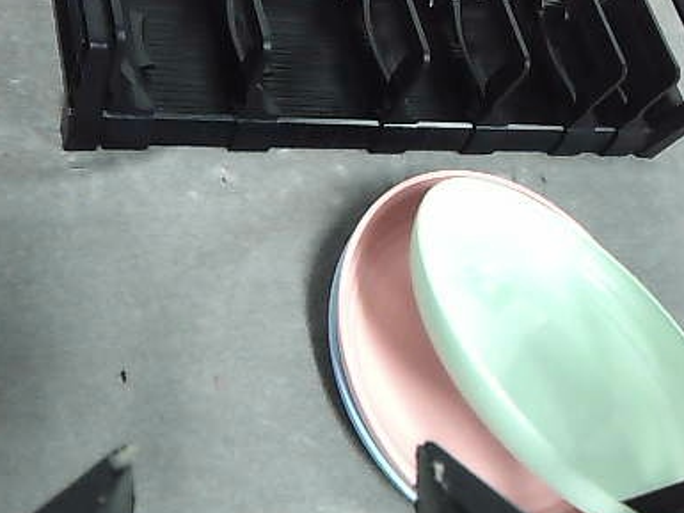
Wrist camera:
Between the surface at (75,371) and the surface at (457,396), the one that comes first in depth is the surface at (75,371).
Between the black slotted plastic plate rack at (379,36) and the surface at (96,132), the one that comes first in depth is the surface at (96,132).
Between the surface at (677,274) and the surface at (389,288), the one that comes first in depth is the surface at (389,288).
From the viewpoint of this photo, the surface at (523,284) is 44.9cm away.
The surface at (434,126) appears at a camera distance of 47.0cm.
